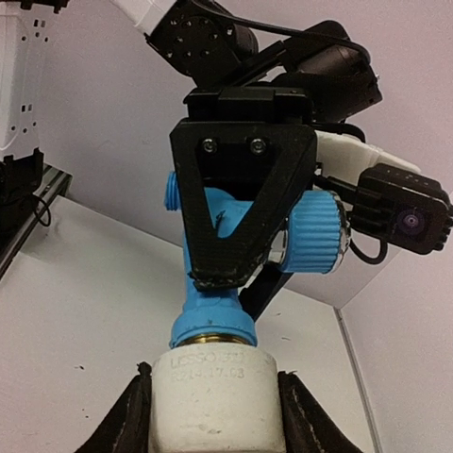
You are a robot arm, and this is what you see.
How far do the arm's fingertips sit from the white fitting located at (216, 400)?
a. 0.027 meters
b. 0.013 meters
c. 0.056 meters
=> a.
